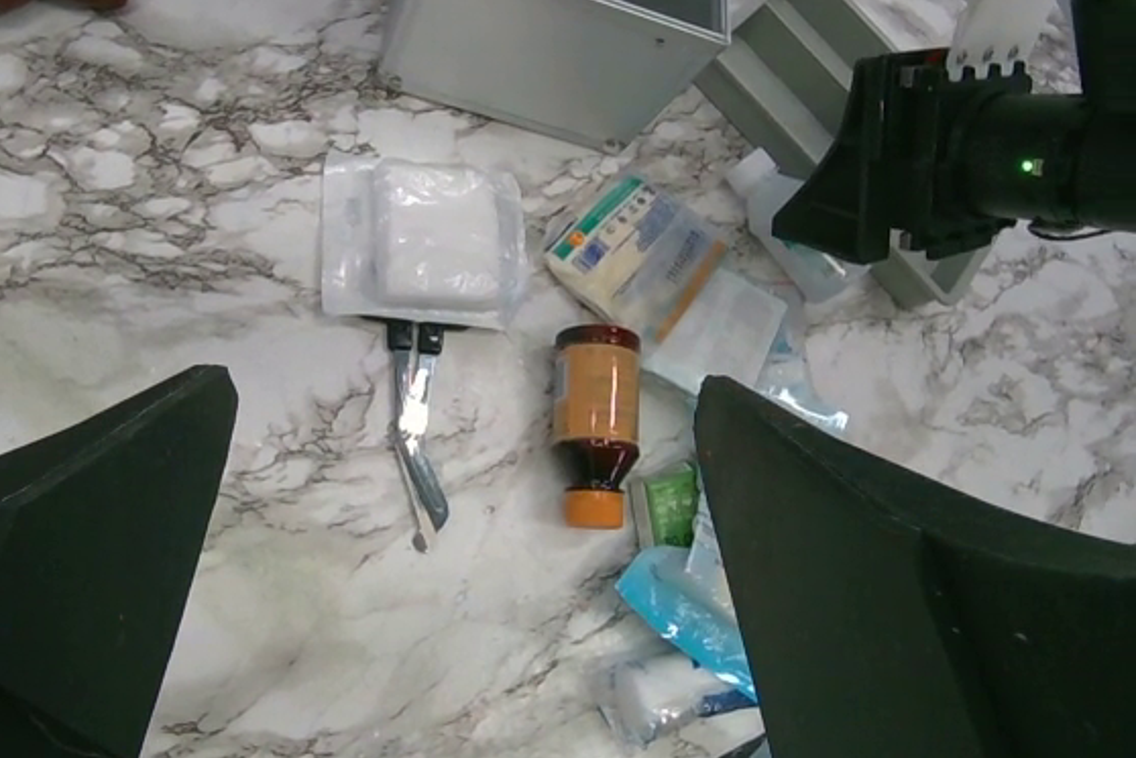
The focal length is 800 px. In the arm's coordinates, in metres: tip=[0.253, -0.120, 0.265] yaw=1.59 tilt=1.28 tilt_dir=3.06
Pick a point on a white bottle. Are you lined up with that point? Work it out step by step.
White bottle: pixel (821, 276)
Going straight down, the gripper lands at: (296, 527)
Offset right in the picture ≈ 0.294 m
Offset up in the picture ≈ 0.153 m
Picture right, in the arm's axes = (cos(yaw), sin(yaw)) = (cos(1.59), sin(1.59)) = (-0.019, 1.000)
Picture up, in the arm's axes = (-sin(yaw), cos(yaw)) = (-1.000, -0.019)
Move = offset right × picture right + offset up × picture up = 0.294 × (-0.019, 1.000) + 0.153 × (-1.000, -0.019) = (-0.159, 0.291) m
Goal = tip + move = (0.253, -0.120) + (-0.159, 0.291) = (0.094, 0.171) m
Length of the move = √((-0.159)² + 0.291²) = 0.332 m
Lined up (within 0.02 m)? 0.332 ≥ 0.02, so no
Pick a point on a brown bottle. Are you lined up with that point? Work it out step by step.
Brown bottle: pixel (595, 412)
Going straight down, the gripper lands at: (296, 527)
Offset right in the picture ≈ 0.134 m
Offset up in the picture ≈ 0.054 m
Picture right, in the arm's axes = (cos(yaw), sin(yaw)) = (cos(1.59), sin(1.59)) = (-0.019, 1.000)
Picture up, in the arm's axes = (-sin(yaw), cos(yaw)) = (-1.000, -0.019)
Move = offset right × picture right + offset up × picture up = 0.134 × (-0.019, 1.000) + 0.054 × (-1.000, -0.019) = (-0.057, 0.133) m
Goal = tip + move = (0.253, -0.120) + (-0.057, 0.133) = (0.196, 0.013) m
Length of the move = √((-0.057)² + 0.133²) = 0.145 m
Lined up (within 0.02 m)? 0.145 ≥ 0.02, so no
